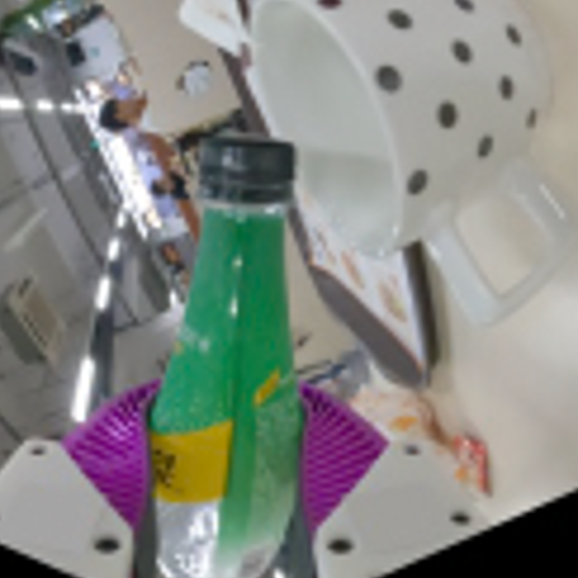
camera to the spot at (x=21, y=286) distance pls
A: 7.20 m
B: 1.00 m
C: 3.73 m
D: 1.93 m
C
Does the spot at (x=428, y=45) fall at a range of less than 0.12 m from the camera?
A: Yes
B: No
A
Which lies at a shorter distance from the camera: the spot at (x=153, y=286) or the spot at (x=35, y=191)?
A: the spot at (x=35, y=191)
B: the spot at (x=153, y=286)
A
Relative to the camera, is the spot at (x=16, y=139) farther off than the spot at (x=7, y=419)?
A: No
B: Yes
B
How much distance separates the camera from the spot at (x=239, y=433)?
A: 0.05 m
B: 0.10 m
B
